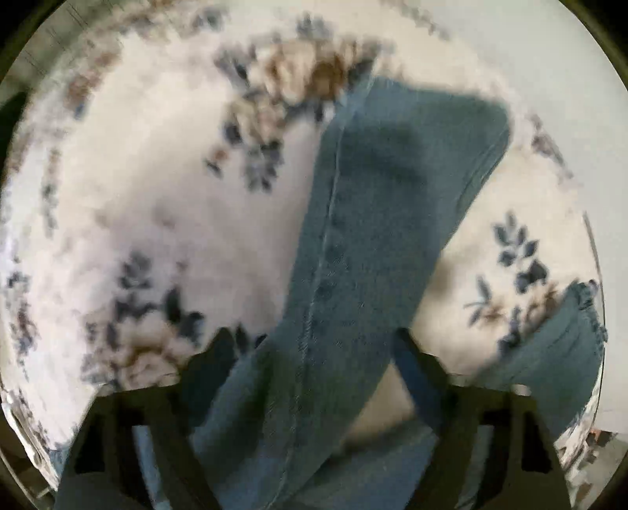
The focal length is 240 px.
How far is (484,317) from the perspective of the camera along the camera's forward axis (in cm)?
16.5

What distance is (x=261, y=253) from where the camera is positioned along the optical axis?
16.5cm

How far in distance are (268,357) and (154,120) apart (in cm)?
24.0

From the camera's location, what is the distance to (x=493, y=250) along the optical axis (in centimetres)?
16.9

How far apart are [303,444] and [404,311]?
0.12 m

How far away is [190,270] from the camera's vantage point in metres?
0.16

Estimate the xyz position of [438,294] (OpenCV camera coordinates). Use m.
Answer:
(0.093, 0.022, 0.165)

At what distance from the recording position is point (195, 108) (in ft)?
0.57

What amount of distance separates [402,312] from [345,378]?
57 mm

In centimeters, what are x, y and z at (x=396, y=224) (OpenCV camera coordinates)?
(5.6, -2.8, 15.8)

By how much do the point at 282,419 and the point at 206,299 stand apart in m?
0.10

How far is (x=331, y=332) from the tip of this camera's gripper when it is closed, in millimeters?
17

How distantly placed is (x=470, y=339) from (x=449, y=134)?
175 millimetres

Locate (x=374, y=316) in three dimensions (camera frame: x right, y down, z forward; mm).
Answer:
(38, 32, 147)

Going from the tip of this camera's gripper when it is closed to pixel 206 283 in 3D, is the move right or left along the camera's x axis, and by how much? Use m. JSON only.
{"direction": "left", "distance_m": 0.078}

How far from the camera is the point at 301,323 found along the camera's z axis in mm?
143

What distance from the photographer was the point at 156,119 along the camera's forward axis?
0.559 ft

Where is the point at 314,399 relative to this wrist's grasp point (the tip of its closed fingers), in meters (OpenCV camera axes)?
(-0.001, 0.047, 0.007)

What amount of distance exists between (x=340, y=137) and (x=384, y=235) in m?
0.08

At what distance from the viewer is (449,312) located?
6.49 inches

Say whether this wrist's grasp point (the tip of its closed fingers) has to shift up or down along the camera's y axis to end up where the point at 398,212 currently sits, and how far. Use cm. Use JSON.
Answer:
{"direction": "up", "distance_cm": 7.3}

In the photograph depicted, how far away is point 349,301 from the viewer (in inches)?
5.75
